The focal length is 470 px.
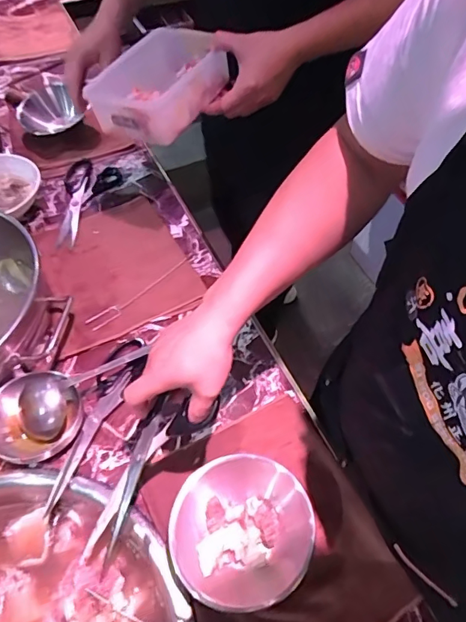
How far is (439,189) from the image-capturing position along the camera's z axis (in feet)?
0.901

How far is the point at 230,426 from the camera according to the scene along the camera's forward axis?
625 mm

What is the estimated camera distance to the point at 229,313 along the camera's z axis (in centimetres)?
47.0

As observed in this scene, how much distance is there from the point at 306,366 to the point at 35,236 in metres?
1.027

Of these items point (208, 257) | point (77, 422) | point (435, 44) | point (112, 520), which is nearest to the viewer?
point (435, 44)

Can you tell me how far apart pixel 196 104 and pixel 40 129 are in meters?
0.468

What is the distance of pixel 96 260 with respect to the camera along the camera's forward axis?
805 mm

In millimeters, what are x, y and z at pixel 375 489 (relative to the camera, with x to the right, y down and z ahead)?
(130, 162, 425)

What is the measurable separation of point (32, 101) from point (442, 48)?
0.964m

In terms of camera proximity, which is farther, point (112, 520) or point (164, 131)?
point (164, 131)

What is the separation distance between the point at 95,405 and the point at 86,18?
1552mm

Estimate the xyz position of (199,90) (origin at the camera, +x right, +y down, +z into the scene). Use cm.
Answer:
(-4.8, -31.4, 66.5)

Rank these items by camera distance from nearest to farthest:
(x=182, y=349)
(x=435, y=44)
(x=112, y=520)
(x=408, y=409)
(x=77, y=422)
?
(x=435, y=44), (x=408, y=409), (x=182, y=349), (x=112, y=520), (x=77, y=422)

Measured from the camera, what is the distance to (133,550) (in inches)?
22.73

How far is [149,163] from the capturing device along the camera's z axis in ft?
3.187

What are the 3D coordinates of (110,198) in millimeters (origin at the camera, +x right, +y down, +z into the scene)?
(-230, -214, 898)

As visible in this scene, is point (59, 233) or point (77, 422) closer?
point (77, 422)

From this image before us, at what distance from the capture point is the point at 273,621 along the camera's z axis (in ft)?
1.615

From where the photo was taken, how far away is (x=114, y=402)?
0.641 metres

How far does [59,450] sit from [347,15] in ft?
2.285

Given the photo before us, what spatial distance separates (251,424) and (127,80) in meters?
0.529

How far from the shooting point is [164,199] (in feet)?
2.978

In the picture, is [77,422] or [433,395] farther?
[77,422]
